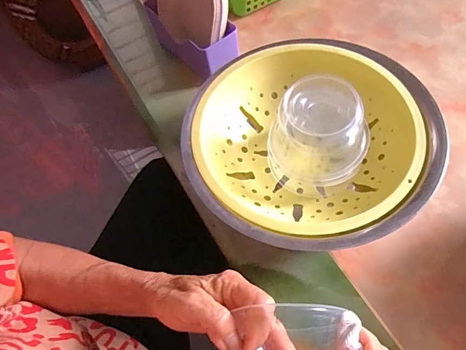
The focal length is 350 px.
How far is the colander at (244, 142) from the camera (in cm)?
42.2
